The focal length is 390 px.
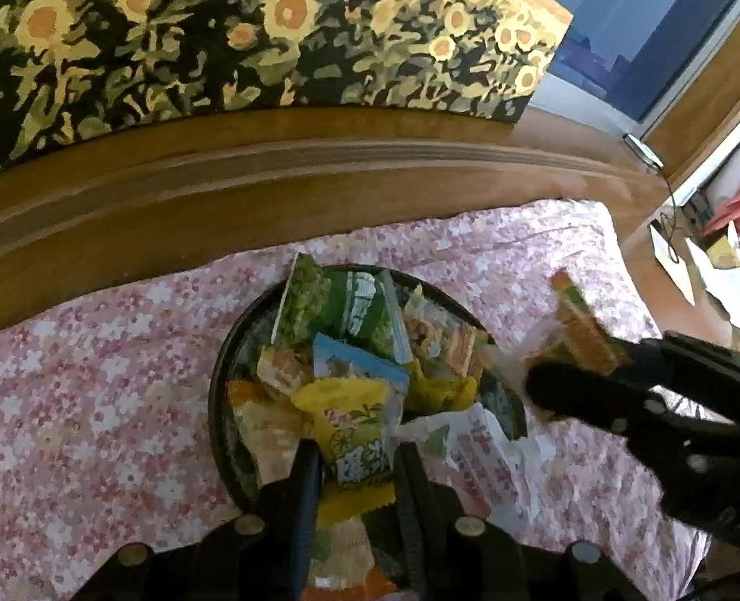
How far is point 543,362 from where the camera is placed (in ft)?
0.416

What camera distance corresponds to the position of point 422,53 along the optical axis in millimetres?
197

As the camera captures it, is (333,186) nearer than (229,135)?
No

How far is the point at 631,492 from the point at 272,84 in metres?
0.361

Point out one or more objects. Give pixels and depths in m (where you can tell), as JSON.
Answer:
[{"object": "cluttered desk", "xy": [733, 264]}, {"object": "wooden ledge", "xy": [244, 176], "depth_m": 0.162}, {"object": "sunflower painting", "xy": [150, 38]}, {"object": "pink floral cloth", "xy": [24, 414], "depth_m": 0.118}, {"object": "dark round tray", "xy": [220, 389], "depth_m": 0.158}, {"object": "green label", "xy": [357, 427], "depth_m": 0.108}]

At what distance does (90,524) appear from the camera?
113 millimetres

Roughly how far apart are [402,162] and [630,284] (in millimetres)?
343

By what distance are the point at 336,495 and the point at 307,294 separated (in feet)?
0.323

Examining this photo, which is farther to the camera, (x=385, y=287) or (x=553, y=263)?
(x=553, y=263)

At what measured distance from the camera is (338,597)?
0.109 m

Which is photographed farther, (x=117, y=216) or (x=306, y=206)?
(x=306, y=206)

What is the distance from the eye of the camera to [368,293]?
0.594 ft

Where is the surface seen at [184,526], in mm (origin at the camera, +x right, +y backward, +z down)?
(-81, -131, 96)

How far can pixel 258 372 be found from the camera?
162 mm

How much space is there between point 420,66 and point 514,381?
18.9 cm

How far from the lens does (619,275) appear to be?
37.2 cm

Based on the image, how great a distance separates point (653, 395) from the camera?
0.329 ft

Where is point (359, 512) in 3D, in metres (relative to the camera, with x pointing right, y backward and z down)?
(-0.003, -0.105, 0.065)
